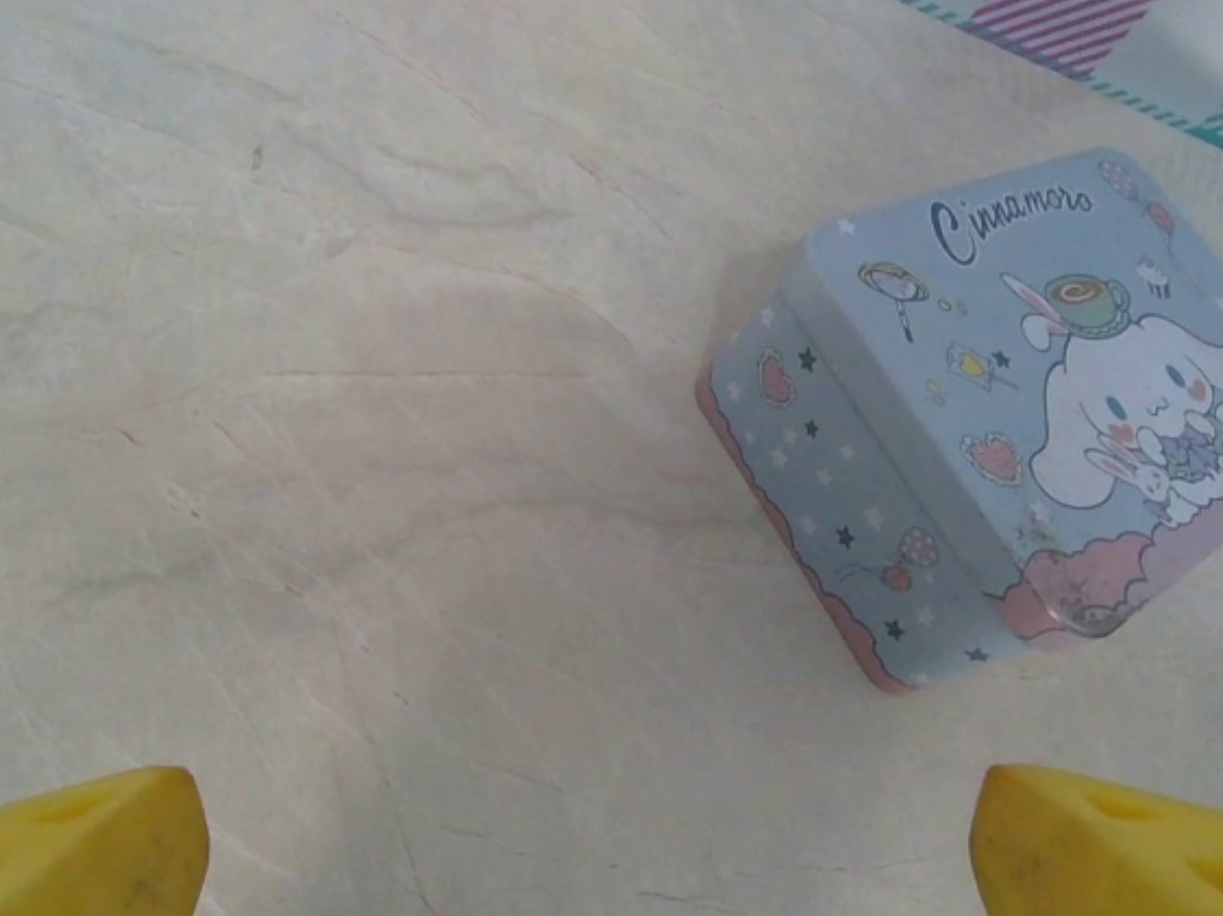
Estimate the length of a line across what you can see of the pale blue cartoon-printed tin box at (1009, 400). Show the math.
True size ≈ 12.6 cm
Edge pixels: (889, 206), (1137, 606)
Size in the image = √((1137 − 889)² + (606 − 206)²) = 471 px
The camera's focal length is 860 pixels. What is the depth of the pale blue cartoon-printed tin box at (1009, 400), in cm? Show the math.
Depth = focal length × true size ÷ size in the image = 860 × 12.6 ÷ 471 = 23.0 cm
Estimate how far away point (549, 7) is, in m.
0.36
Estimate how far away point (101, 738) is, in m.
0.19
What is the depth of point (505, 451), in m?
0.26
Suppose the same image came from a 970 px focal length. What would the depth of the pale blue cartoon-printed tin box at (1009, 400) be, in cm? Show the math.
Depth = focal length × true size ÷ size in the image = 970 × 12.6 ÷ 471 = 25.9 cm
